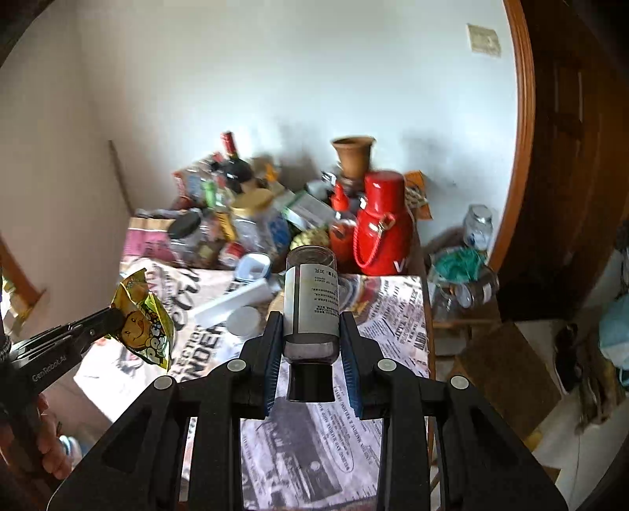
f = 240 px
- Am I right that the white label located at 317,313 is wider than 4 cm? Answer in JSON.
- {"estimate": false}
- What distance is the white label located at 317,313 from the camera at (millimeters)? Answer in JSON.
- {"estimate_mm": 110}
